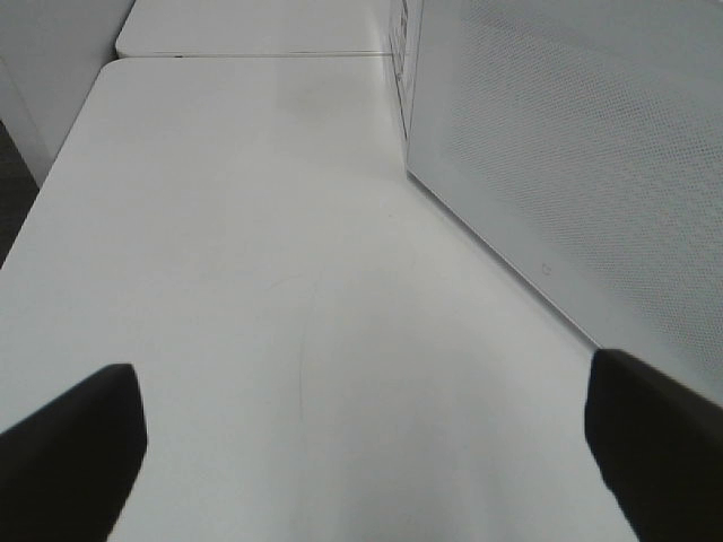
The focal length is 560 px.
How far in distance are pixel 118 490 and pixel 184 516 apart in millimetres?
249

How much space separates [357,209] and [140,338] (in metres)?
0.210

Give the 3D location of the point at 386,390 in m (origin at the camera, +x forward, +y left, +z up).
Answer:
(0.382, -0.019, -0.098)

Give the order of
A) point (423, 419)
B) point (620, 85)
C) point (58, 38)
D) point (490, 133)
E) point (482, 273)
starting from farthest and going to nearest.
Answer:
1. point (58, 38)
2. point (482, 273)
3. point (490, 133)
4. point (423, 419)
5. point (620, 85)

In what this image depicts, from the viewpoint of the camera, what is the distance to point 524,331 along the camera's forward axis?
41.5 centimetres

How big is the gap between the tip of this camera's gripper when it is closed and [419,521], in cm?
24.2

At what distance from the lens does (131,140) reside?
57.3 centimetres

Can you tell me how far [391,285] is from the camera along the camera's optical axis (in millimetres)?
444

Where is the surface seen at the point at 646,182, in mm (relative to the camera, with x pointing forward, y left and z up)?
(309, -158, 35)

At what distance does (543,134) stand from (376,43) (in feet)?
1.330

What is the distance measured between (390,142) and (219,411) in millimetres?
320

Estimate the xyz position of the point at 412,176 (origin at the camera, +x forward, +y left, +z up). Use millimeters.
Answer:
(537, -51, 67)

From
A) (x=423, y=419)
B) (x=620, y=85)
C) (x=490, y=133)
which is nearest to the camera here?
(x=620, y=85)

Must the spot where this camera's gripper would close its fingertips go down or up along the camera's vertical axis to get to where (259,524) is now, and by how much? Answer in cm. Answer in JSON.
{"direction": "down", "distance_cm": 12.8}

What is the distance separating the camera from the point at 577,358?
400 millimetres

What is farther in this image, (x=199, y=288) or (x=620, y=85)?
(x=199, y=288)

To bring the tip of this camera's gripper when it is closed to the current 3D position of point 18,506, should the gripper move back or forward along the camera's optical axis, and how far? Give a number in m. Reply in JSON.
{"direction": "back", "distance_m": 0.041}

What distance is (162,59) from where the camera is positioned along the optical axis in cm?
68.2

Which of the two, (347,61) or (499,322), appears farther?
(347,61)

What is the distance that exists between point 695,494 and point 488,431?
0.289 metres

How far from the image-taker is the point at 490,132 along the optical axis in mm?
407

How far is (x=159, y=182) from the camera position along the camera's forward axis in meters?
0.529

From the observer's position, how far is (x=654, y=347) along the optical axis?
351 mm

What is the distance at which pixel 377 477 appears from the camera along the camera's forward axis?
341 mm

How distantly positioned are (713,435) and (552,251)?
328mm

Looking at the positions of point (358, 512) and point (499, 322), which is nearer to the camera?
point (358, 512)

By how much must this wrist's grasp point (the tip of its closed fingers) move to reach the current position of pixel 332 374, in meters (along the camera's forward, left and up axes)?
(0.269, 0.019, -0.058)
